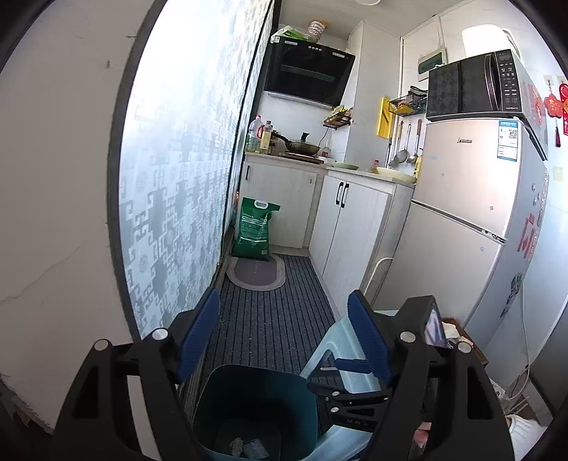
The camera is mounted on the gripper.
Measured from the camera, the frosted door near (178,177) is 364mm away.
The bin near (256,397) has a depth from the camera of 437mm.
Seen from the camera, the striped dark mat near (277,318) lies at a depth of 988mm.
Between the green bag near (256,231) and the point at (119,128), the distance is 1370mm.
